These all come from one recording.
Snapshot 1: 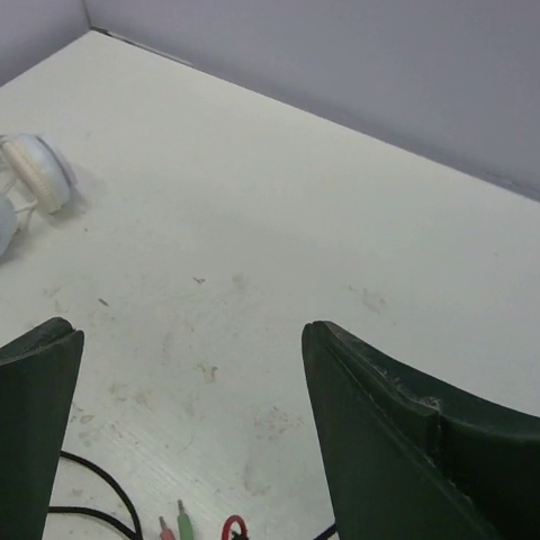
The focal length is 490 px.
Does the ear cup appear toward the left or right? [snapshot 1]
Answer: left
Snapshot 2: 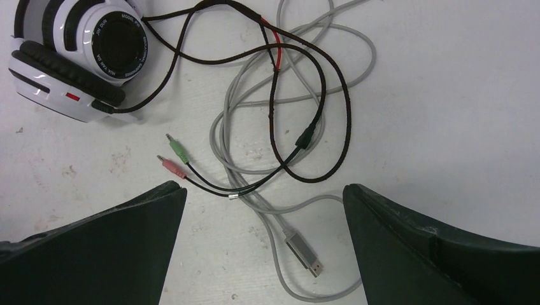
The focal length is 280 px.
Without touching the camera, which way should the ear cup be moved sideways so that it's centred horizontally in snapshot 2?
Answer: right
